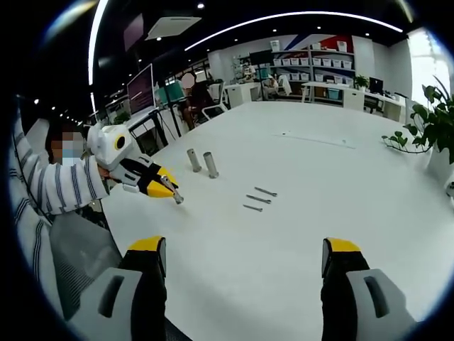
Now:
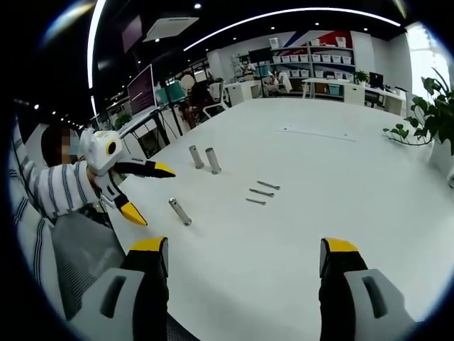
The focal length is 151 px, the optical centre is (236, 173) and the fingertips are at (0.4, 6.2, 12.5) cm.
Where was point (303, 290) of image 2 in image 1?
[302, 294]
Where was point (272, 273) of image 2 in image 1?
[269, 278]
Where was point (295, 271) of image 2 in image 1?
[293, 275]
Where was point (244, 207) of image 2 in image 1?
[241, 213]
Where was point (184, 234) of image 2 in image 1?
[182, 236]
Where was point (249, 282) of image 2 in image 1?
[246, 286]
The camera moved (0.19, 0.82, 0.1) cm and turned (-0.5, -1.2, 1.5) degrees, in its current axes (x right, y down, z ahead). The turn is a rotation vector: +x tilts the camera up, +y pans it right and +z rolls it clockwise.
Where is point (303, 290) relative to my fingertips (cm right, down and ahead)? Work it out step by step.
Match in image 1: (302, 294)
Lens distortion: too large to triangulate
Estimated depth ~ 13.2 cm
Right of the camera ~ 8.4 cm
Down from the camera ~ 14.7 cm
From the fingertips = (right, down, depth) - fingertips = (8.4, 14.7, 13.2) - (0.4, 6.2, 12.5) = (8.0, 8.5, 0.7) cm
Would closing now pinch that exact spot? no
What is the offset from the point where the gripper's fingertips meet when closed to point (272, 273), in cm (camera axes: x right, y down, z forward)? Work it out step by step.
Match in image 1: (269, 278)
Lens distortion: too large to triangulate
Estimated depth ~ 16.4 cm
Right of the camera ~ 4.7 cm
Down from the camera ~ 13.1 cm
From the fingertips = (right, down, depth) - fingertips = (4.7, 13.1, 16.4) - (0.4, 6.2, 12.5) = (4.3, 6.9, 3.9) cm
Would closing now pinch that exact spot? no
